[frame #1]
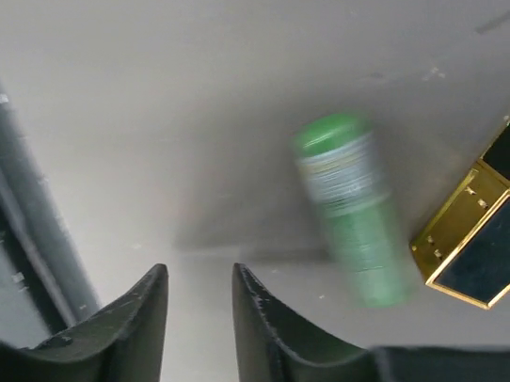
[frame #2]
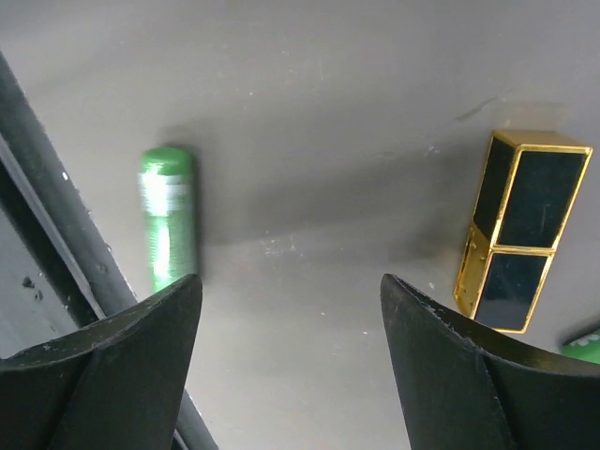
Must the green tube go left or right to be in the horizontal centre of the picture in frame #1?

left

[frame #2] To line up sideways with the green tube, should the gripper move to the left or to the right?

left

